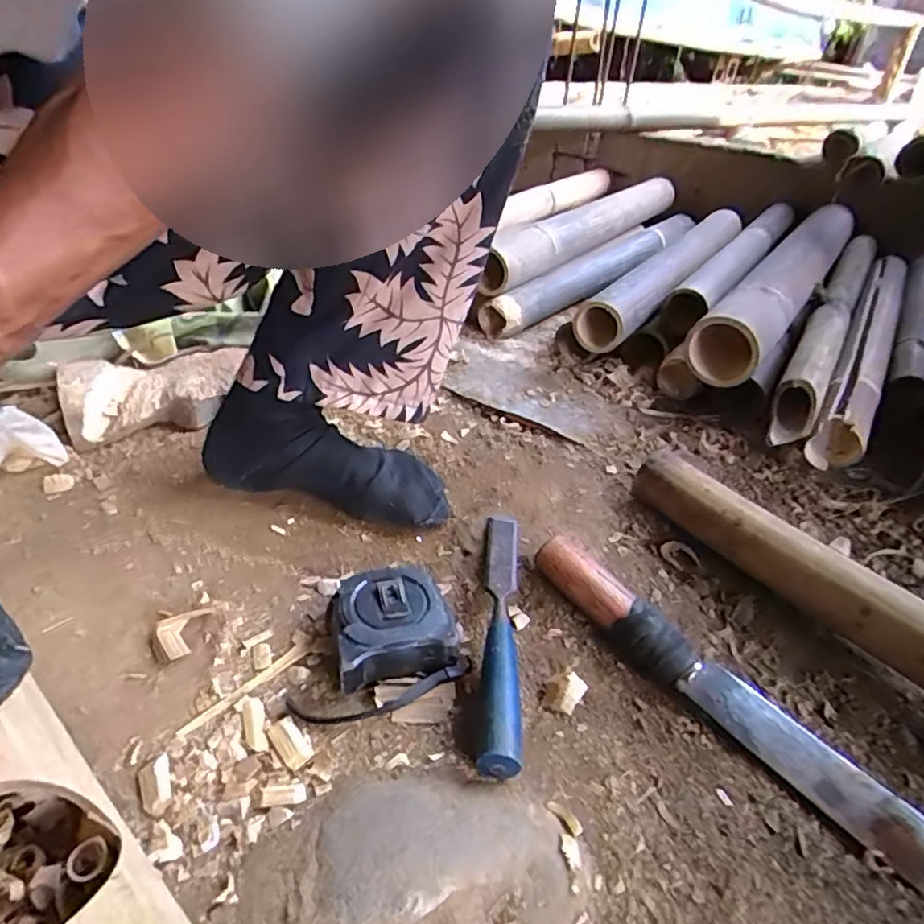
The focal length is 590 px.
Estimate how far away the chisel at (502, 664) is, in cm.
43.4
